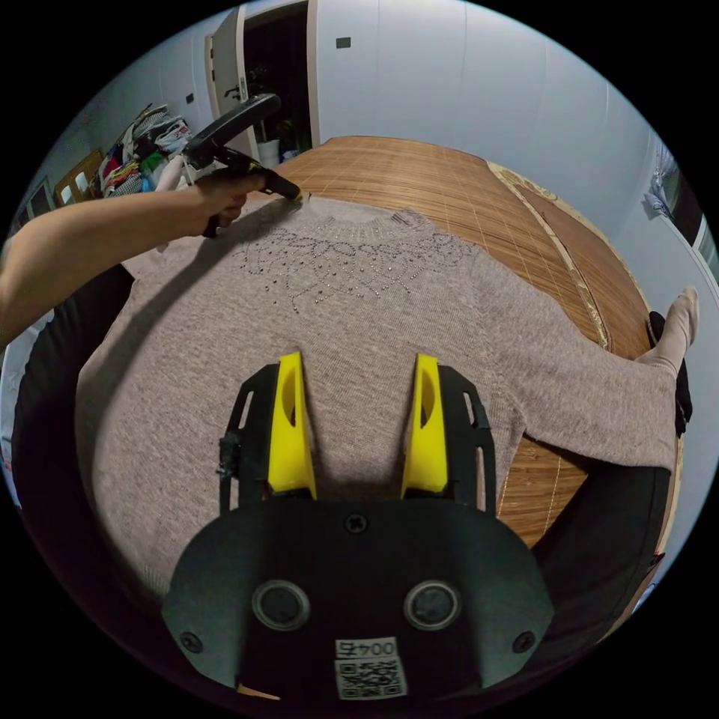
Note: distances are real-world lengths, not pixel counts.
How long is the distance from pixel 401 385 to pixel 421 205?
35.1cm

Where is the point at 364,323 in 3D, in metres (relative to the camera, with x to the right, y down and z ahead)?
(0.007, -0.040, 0.193)

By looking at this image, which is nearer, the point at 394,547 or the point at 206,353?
the point at 394,547

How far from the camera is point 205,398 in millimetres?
162

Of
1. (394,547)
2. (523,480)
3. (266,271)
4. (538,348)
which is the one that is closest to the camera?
(394,547)

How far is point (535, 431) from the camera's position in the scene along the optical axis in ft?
0.482

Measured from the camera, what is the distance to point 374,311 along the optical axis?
19.9 cm

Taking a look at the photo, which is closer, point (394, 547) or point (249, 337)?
point (394, 547)

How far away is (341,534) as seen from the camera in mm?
44

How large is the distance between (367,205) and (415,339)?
275 millimetres

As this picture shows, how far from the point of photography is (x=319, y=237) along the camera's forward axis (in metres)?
0.248

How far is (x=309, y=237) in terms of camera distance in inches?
9.73

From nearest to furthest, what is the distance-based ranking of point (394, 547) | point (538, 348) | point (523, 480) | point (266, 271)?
point (394, 547), point (523, 480), point (538, 348), point (266, 271)

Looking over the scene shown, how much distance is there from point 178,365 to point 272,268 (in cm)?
15.5

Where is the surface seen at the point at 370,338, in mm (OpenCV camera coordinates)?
(12, -25, 187)

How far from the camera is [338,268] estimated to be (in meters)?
0.223

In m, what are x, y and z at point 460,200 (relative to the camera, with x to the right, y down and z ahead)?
(0.223, -0.361, 0.337)

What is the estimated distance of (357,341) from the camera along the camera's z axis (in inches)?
7.29

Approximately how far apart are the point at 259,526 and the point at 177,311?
0.917 feet

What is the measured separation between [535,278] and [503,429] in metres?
0.261

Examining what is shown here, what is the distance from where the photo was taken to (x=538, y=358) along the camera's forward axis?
171 millimetres

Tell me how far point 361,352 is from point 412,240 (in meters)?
0.187

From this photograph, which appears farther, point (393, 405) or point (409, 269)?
point (409, 269)
